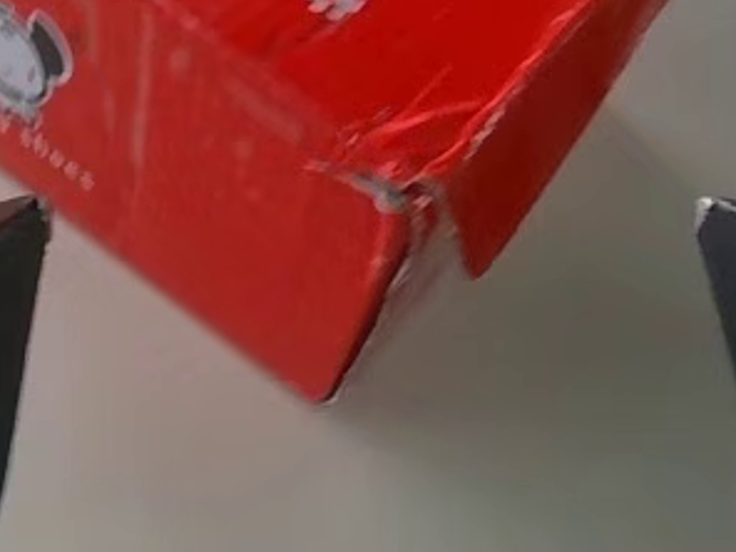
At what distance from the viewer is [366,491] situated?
19.2 centimetres

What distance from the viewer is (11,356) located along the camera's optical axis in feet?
0.296

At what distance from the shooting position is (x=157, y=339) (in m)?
0.197

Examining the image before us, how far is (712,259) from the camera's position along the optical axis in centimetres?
10.3

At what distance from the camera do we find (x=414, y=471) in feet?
0.645

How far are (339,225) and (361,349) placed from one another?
0.029 metres

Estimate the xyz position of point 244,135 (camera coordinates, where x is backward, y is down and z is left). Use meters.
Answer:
(-0.162, -0.024, 0.021)

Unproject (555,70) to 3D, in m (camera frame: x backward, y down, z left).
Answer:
(-0.177, -0.037, -0.034)

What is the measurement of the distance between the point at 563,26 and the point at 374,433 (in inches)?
3.40

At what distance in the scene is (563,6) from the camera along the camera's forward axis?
0.178 metres

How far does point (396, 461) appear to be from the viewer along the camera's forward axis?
0.197 m

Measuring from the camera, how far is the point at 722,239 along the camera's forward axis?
101 mm

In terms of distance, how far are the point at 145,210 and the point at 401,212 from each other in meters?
0.064

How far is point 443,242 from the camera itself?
0.172 meters

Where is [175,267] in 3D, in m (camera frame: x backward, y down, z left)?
(-0.198, -0.002, 0.039)
